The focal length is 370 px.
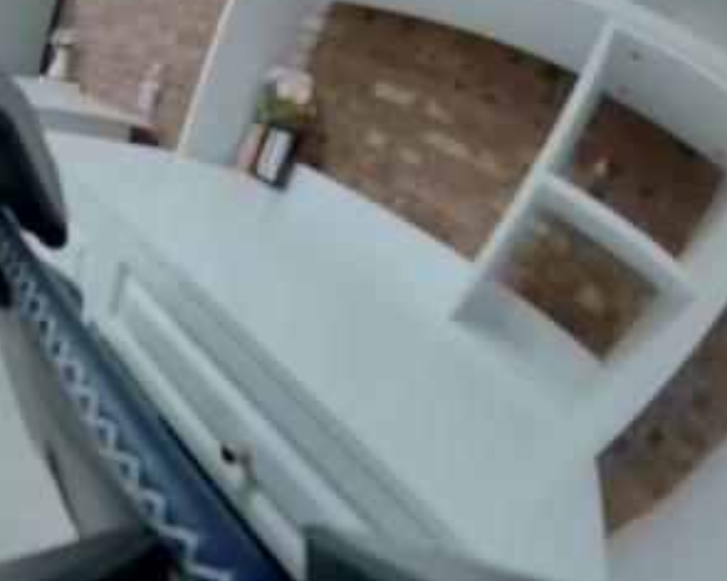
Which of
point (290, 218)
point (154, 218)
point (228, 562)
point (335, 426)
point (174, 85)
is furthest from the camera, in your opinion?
point (174, 85)

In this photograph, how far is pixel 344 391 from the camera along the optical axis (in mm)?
286

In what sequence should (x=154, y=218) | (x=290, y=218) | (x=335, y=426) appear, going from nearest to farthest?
(x=335, y=426)
(x=154, y=218)
(x=290, y=218)

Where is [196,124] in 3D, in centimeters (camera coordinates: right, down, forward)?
(-37.5, -41.8, 81.3)

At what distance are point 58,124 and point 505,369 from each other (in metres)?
1.429

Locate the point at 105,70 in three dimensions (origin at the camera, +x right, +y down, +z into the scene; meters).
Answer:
(-1.165, -1.165, 1.431)

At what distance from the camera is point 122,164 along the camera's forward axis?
0.555 metres

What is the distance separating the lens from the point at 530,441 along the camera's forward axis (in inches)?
15.96

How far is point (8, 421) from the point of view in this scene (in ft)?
2.086

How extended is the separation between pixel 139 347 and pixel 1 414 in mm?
791

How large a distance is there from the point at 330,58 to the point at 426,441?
1.017 meters

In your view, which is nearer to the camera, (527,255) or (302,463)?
(302,463)

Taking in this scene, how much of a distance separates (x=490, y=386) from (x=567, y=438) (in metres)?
0.140

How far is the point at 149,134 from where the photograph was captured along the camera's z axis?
1.301 meters

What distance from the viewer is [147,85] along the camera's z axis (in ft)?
4.059

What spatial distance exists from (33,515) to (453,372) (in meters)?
0.922

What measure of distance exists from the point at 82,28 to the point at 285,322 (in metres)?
2.410

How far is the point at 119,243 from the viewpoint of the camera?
365mm

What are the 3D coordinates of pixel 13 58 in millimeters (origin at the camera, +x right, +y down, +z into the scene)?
(-2018, -1637, 1506)

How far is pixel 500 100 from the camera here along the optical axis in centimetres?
81.5

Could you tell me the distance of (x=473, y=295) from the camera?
0.598 meters

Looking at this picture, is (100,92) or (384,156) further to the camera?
(100,92)

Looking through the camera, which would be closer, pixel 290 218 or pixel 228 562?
pixel 228 562
